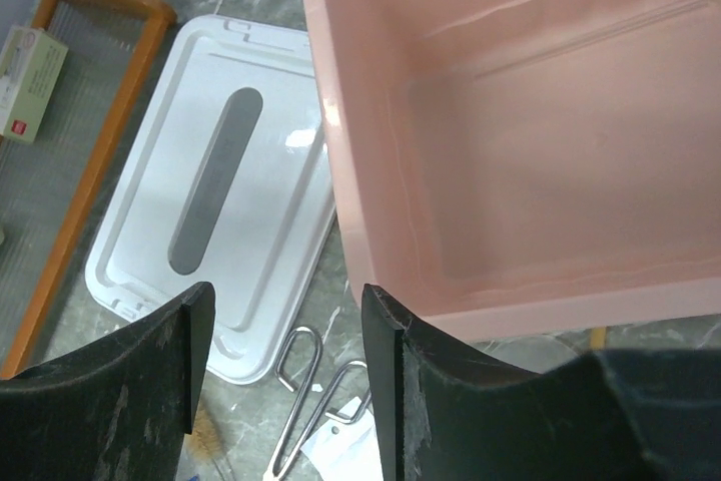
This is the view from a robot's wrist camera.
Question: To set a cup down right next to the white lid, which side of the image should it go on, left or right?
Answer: left

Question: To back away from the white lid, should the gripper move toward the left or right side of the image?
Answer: right

